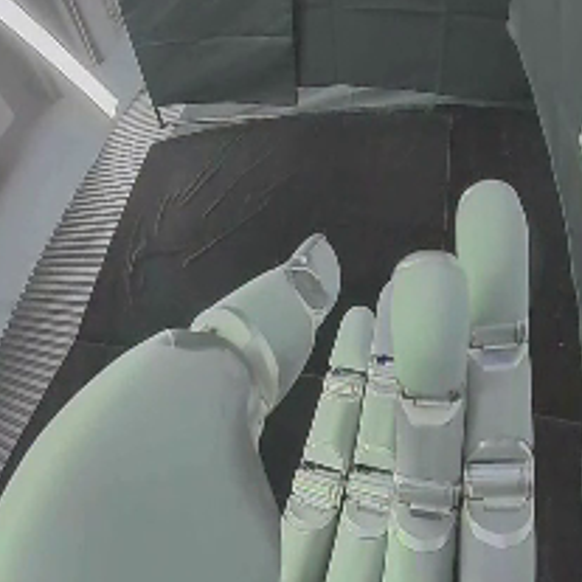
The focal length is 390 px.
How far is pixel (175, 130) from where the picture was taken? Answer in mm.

1437 millimeters

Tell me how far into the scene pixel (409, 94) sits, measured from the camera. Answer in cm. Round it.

126 centimeters

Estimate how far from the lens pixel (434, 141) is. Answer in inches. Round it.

44 inches

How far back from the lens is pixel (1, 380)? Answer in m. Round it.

1.00 meters

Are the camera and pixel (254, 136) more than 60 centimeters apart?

yes

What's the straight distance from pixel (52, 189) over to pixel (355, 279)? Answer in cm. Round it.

138 centimeters

